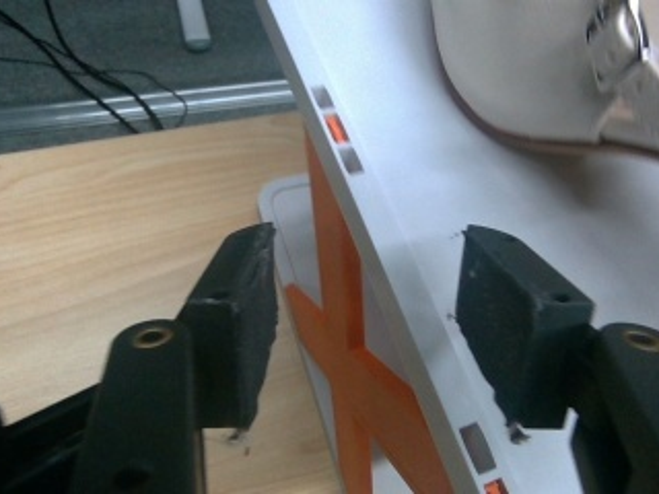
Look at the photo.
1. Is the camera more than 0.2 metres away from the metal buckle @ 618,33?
Nope
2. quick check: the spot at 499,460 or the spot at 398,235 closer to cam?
The spot at 499,460, I think.
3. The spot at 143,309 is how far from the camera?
I'd estimate 0.278 metres.
